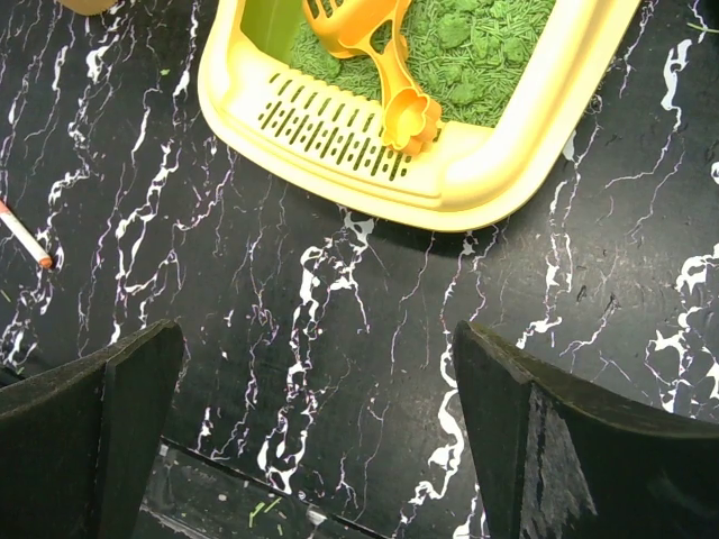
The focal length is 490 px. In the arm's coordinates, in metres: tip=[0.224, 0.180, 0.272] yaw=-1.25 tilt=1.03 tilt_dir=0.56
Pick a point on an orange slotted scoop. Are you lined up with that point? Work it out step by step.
Orange slotted scoop: at (357, 25)
Where the gripper would land if lowered straight down: (444, 330)
Gap right in the image ≈ -0.047 m
Gap up in the image ≈ 0.232 m
Image right, in the arm's axes = (cos(yaw), sin(yaw)) = (cos(-1.25), sin(-1.25)) = (0.315, -0.949)
Image up, in the arm's axes = (-sin(yaw), cos(yaw)) = (0.949, 0.315)
Move = gap right · image right + gap up · image up = -0.047 · (0.315, -0.949) + 0.232 · (0.949, 0.315) = (0.205, 0.118) m
New position = tip + move = (0.224, 0.180) + (0.205, 0.118) = (0.429, 0.298) m
Distance to move = √(0.205² + 0.118²) = 0.237 m
Lined up (within 0.02 m)? 0.237 ≥ 0.02, so no
